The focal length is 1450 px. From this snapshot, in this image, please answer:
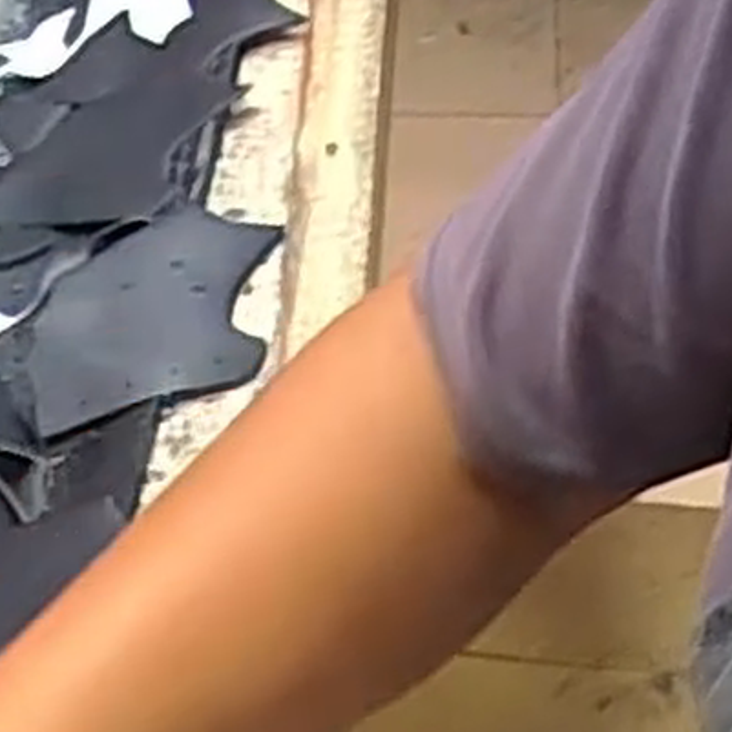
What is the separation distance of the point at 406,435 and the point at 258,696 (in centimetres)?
7.8

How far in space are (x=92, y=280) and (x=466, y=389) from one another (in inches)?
12.58

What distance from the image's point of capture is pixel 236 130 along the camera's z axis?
0.710m

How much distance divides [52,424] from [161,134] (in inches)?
6.98

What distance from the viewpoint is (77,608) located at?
371 mm

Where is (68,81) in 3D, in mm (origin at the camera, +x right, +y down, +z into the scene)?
(-158, -151, 760)

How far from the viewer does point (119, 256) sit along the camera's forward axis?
663 millimetres

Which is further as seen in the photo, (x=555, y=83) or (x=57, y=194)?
(x=555, y=83)

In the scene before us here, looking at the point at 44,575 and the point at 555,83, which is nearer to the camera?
the point at 44,575

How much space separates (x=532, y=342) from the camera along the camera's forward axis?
0.374 m

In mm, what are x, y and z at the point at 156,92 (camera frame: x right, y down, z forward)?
(-107, -140, 731)

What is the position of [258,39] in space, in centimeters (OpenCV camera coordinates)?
(-5.6, -17.1, 74.9)

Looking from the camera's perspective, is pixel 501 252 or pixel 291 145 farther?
pixel 291 145

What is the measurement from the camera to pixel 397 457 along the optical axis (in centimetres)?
38.8

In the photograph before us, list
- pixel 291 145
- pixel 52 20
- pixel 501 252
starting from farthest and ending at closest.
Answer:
pixel 52 20
pixel 291 145
pixel 501 252

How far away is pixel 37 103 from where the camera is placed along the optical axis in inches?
29.77

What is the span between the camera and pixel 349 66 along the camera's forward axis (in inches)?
26.98

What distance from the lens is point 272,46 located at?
75.2cm

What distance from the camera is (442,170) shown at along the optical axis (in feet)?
7.090

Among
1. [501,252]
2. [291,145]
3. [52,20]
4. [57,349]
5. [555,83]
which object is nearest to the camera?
[501,252]

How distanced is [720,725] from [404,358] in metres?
0.141

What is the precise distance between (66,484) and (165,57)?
0.263 metres

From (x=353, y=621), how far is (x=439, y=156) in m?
1.843
